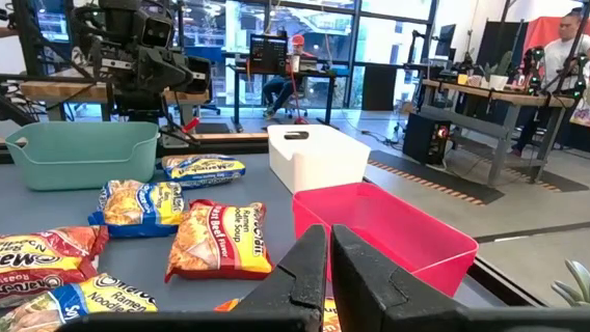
### If a hook dragged the red Maruchan packet at pixel column 24, row 264 horizontally until it lined up with the picture's centre, would it move right or left?
Right

### Turning the picture 90 degrees clockwise into portrait, which half would hold the red Maruchan packet at pixel column 24, row 264, the bottom or top?
Top

### Which half, bottom or top, does the blue-and-yellow packet at pixel column 141, row 206 occupy after the frame is given a three-quarter turn clockwise?
Bottom

